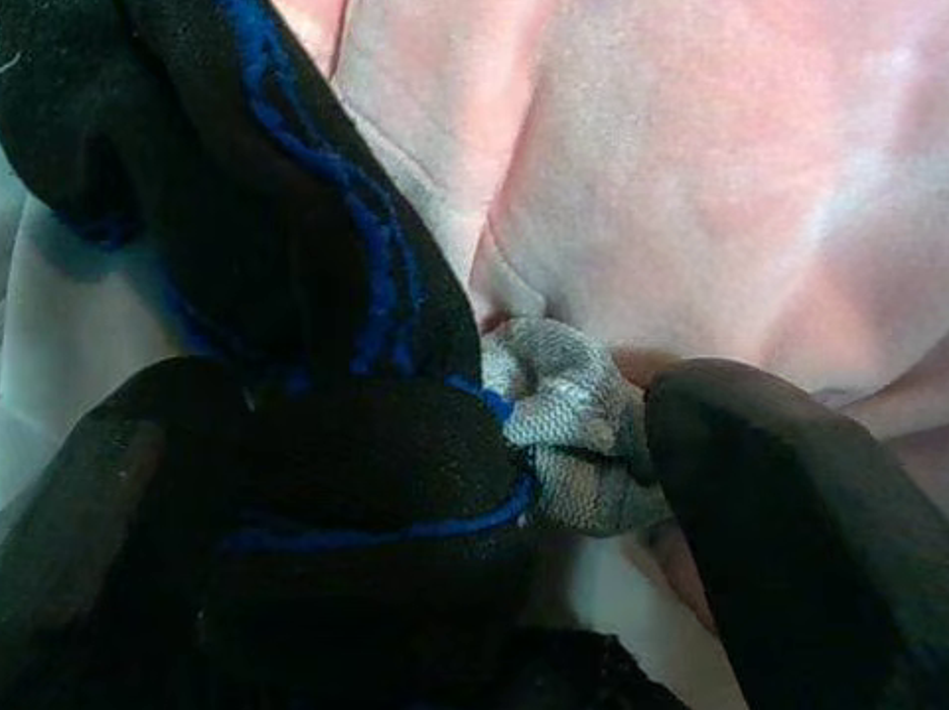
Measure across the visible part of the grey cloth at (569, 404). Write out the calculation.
Physical size ≈ 3.1 cm
Endpoints: (533, 317), (622, 532)
Apparent size = √((622 - 533)² + (532 - 317)²) = 233 px
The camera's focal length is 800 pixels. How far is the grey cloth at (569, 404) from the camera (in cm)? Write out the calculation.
Depth = focal length · physical size / apparent size = 800 · 3.1 / 233 = 10.6 cm
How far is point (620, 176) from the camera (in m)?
0.101
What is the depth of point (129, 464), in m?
0.073
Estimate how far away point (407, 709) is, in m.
0.093
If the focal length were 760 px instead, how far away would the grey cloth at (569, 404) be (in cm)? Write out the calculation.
Depth = focal length · physical size / apparent size = 760 · 3.1 / 233 = 10.1 cm
